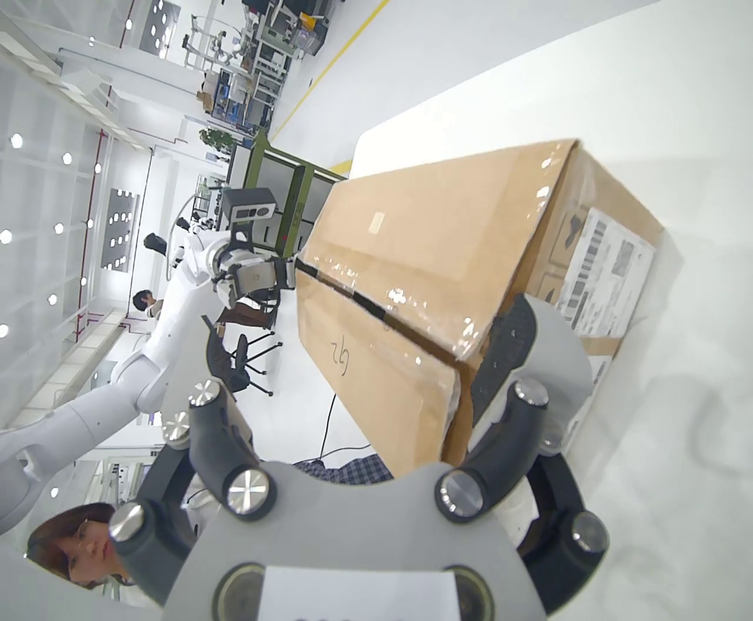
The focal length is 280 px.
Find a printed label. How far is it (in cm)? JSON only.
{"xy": [610, 264], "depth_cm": 17.4}
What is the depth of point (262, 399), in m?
3.44
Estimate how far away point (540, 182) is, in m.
0.13
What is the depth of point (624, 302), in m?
0.20
